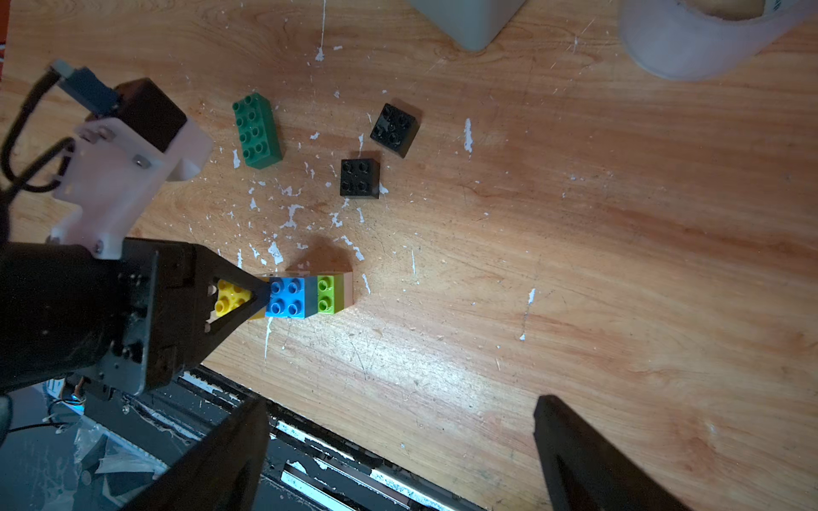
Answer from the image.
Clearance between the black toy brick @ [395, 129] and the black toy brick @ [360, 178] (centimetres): 1.5
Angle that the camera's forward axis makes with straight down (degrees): 14
